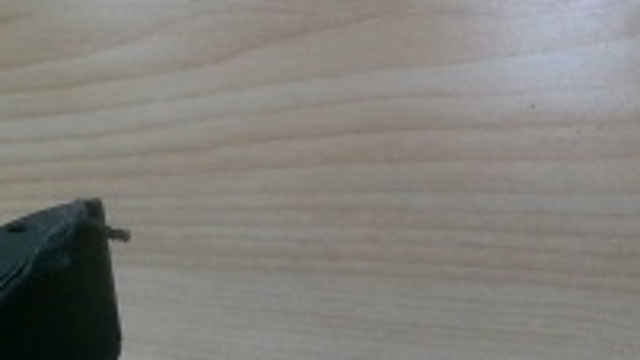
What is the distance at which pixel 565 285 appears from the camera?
0.415ft

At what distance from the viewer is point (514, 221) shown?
138 mm

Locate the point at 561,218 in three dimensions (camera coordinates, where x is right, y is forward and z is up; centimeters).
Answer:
(4.9, 13.6, -0.8)

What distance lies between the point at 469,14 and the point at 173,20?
0.085m

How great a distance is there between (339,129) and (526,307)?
63mm

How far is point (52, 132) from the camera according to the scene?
0.593 feet

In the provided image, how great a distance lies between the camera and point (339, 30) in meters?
0.189

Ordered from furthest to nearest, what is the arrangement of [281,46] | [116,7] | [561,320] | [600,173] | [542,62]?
[116,7]
[281,46]
[542,62]
[600,173]
[561,320]

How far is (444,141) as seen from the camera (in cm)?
15.6

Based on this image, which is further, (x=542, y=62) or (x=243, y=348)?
(x=542, y=62)

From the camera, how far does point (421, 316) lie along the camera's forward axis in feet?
0.419

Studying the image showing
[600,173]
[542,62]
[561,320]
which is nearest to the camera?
[561,320]

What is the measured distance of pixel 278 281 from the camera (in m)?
0.139

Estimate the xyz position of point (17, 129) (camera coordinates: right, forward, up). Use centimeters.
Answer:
(-7.6, 18.3, 1.3)

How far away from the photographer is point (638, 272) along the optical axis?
0.411ft

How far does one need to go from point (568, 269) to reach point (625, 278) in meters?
0.011

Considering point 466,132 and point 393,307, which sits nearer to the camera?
point 393,307

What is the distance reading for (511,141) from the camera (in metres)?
0.152

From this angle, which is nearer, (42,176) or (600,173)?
(600,173)

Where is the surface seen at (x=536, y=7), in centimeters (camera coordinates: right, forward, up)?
(5.9, 18.2, 4.6)

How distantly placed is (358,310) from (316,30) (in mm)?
89

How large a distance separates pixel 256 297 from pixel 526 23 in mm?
102
